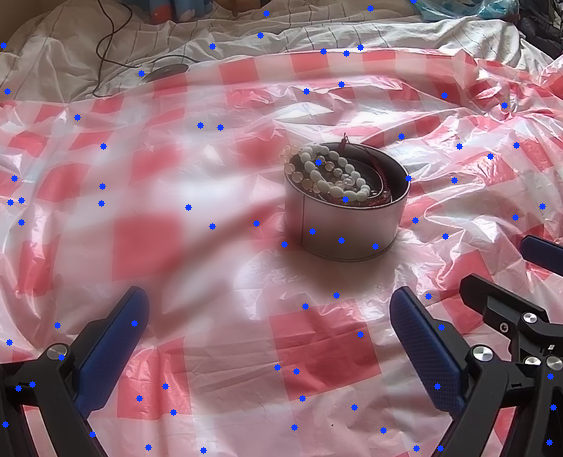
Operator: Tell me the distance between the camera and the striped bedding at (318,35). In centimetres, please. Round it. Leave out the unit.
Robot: 55
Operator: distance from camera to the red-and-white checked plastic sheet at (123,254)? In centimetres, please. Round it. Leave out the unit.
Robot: 20
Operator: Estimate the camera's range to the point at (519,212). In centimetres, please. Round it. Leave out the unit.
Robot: 22
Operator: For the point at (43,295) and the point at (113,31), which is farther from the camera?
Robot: point at (113,31)
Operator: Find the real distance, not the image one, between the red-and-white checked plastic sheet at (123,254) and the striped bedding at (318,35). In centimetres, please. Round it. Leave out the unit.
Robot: 60
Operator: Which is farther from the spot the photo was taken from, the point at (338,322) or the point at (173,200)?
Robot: point at (173,200)
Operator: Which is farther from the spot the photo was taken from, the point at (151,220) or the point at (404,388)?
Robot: point at (151,220)
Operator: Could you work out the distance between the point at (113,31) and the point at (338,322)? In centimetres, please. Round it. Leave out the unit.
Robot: 76
